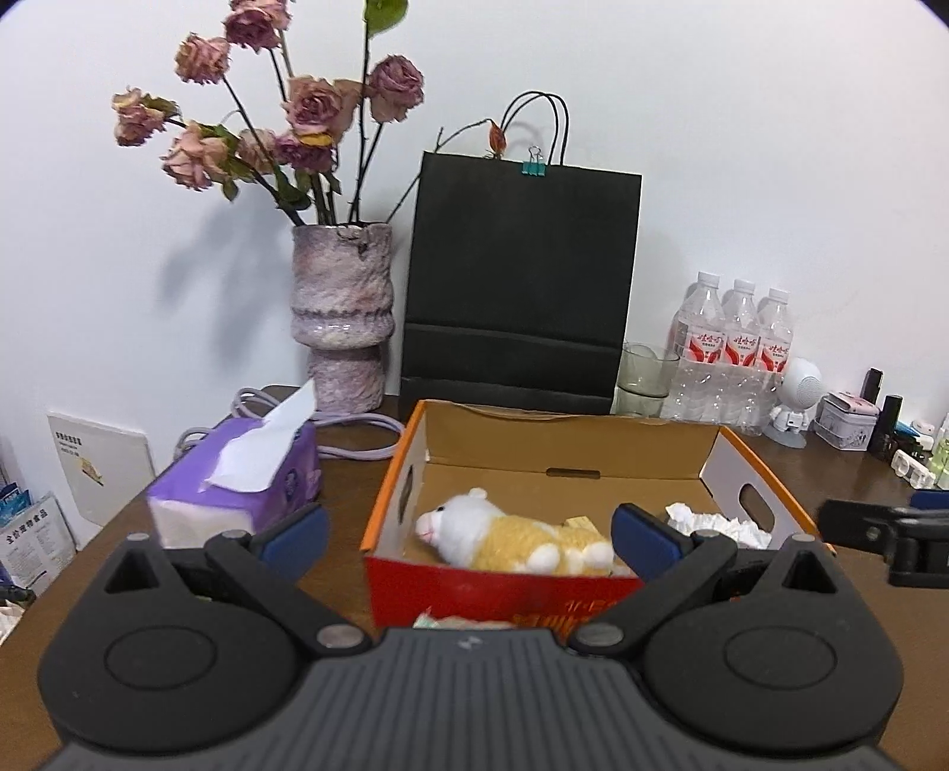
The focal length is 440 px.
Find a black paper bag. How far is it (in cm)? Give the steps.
Position in the image: (522, 266)
Opposite edges: (408, 283), (627, 302)
Size in pixels = sqrt((627 - 408)**2 + (302 - 283)**2) = 220 px
Physical size ~ 25.0 cm
Depth = focal length * physical size / size in pixels = 440 * 25.0 / 220 = 50.0 cm
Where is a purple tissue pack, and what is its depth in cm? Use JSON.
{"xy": [193, 509], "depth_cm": 26.1}
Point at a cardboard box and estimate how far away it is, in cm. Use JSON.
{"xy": [545, 467], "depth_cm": 46.1}
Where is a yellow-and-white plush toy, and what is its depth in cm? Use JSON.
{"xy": [469, 531], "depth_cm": 28.0}
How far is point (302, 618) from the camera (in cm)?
6.2
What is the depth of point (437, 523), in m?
0.305
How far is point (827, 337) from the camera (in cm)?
57.4
